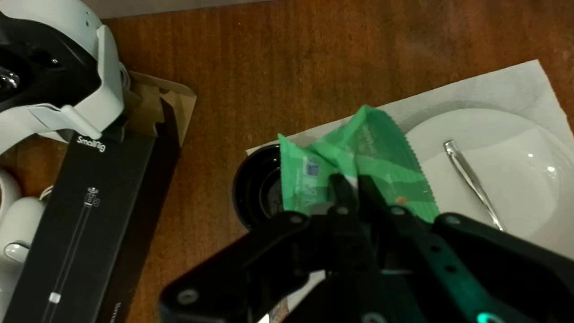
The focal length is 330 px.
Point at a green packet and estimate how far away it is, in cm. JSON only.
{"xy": [365, 148], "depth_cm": 16.6}
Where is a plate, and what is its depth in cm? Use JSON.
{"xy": [521, 160], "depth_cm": 34.9}
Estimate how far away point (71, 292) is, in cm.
30.1
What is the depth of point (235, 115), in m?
0.388
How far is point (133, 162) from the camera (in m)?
0.317
